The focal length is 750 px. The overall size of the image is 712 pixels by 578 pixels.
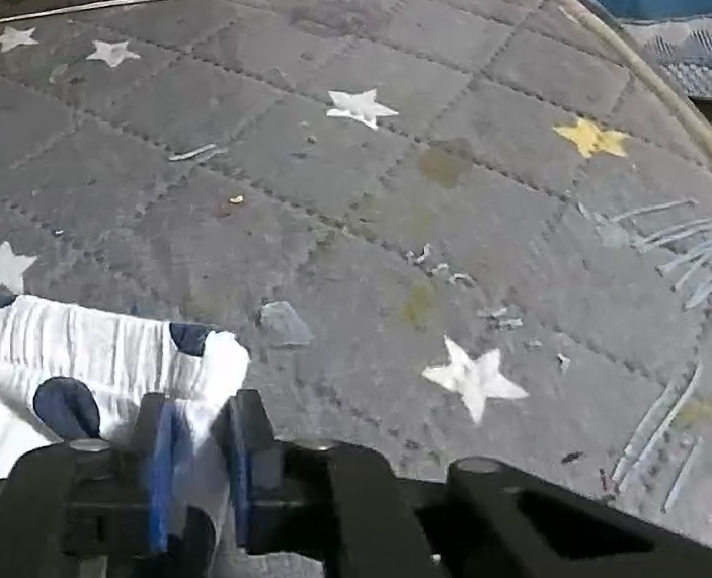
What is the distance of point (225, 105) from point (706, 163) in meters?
0.177

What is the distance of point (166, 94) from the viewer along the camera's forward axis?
10.50 inches

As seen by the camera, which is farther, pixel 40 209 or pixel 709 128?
pixel 709 128

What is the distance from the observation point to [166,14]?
0.314m

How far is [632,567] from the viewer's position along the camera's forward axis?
7.0 centimetres

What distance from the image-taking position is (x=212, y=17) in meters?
0.311

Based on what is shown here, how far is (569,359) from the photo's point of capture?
189mm

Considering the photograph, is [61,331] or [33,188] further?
[33,188]

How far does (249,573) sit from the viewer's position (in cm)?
12.8

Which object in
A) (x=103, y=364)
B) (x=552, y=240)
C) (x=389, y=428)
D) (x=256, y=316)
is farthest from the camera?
(x=552, y=240)

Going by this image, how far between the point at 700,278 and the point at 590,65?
0.120 meters

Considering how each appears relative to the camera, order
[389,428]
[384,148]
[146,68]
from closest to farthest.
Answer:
1. [389,428]
2. [384,148]
3. [146,68]

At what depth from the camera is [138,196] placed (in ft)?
0.744

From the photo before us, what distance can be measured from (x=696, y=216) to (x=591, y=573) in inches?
7.46

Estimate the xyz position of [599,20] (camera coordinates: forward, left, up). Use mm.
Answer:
(317, -116, 118)

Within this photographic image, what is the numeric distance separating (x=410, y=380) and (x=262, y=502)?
0.094 metres

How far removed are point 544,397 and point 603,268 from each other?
0.168 feet

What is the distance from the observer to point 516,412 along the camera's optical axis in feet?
0.584

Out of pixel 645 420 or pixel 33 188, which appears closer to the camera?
pixel 645 420

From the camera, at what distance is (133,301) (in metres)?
0.197

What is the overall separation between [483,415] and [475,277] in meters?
0.045

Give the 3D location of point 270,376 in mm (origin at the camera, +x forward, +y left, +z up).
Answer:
(182, 20, -21)

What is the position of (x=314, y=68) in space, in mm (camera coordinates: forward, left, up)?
(281, 15, 85)
